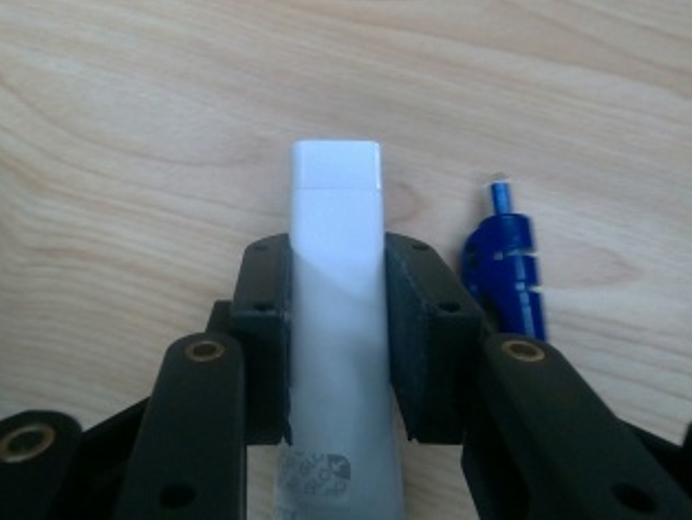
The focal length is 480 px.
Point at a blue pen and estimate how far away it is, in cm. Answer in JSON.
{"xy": [496, 261], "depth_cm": 10.2}
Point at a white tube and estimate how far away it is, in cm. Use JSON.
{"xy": [338, 479], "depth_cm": 8.0}
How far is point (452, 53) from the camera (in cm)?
13.0
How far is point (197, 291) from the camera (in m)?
0.116
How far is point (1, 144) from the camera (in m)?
0.132
